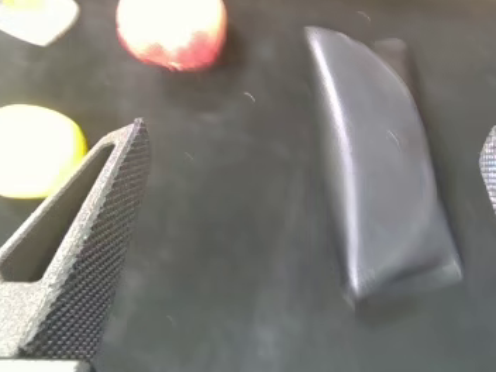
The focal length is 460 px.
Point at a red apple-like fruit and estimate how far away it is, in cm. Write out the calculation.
Location: (169, 16)
Edge pixels: (120, 1), (224, 30)
Apparent size = √((224 − 120)² + (30 − 1)²) = 108 px
Physical size ≈ 7.2 cm
Depth = focal length × physical size ÷ apparent size = 460 × 7.2 ÷ 108 = 30.7 cm
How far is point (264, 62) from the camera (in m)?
0.346
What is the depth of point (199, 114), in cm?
34.2
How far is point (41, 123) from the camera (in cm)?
31.6
